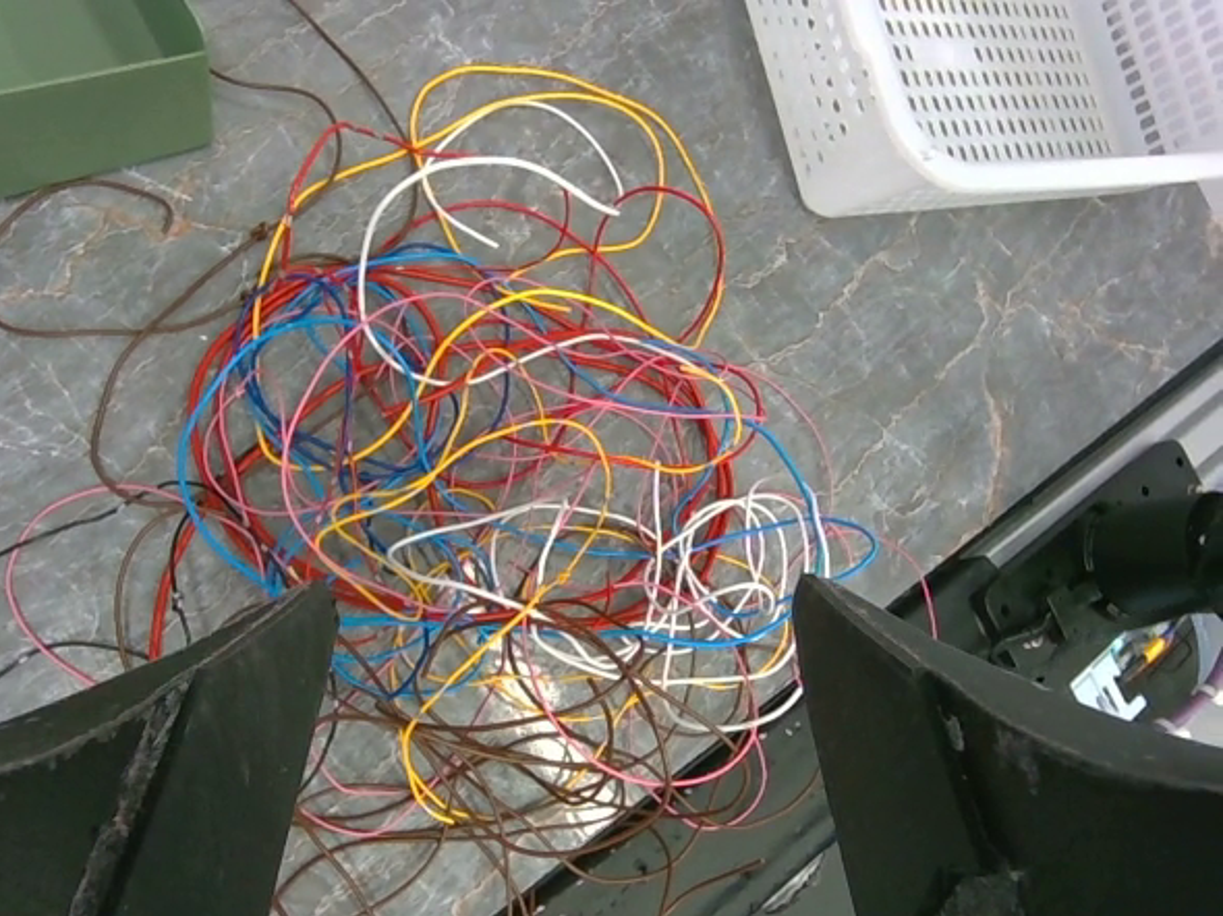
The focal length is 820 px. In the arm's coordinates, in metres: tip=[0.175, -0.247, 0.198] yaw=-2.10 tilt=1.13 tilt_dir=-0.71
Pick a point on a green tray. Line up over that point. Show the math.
Green tray: at (23, 94)
Where the gripper would land: (402, 642)
Offset right in the image ≈ -0.133 m
Offset up in the image ≈ 0.164 m
Image right, in the arm's axes = (cos(yaw), sin(yaw)) = (cos(-2.10), sin(-2.10)) = (-0.505, -0.863)
Image up, in the arm's axes = (-sin(yaw), cos(yaw)) = (0.863, -0.505)
Move = offset right × image right + offset up × image up = -0.133 × (-0.505, -0.863) + 0.164 × (0.863, -0.505) = (0.209, 0.032) m
New position = tip + move = (0.175, -0.247) + (0.209, 0.032) = (0.384, -0.215) m
Length of the move = √(0.209² + 0.032²) = 0.211 m
Lined up to begin with (within 0.02 m)? 0.211 ≥ 0.02, so no
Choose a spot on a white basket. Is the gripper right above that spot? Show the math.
White basket: at (894, 102)
Where the gripper would land: (402, 642)
Offset right in the image ≈ 0.167 m
Offset up in the image ≈ 0.207 m
Image right, in the arm's axes = (cos(yaw), sin(yaw)) = (cos(-2.10), sin(-2.10)) = (-0.505, -0.863)
Image up, in the arm's axes = (-sin(yaw), cos(yaw)) = (0.863, -0.505)
Move = offset right × image right + offset up × image up = 0.167 × (-0.505, -0.863) + 0.207 × (0.863, -0.505) = (0.094, -0.249) m
New position = tip + move = (0.175, -0.247) + (0.094, -0.249) = (0.269, -0.496) m
Length of the move = √(0.094² + (-0.249)²) = 0.266 m
Lined up (within 0.02 m)? 0.266 ≥ 0.02, so no
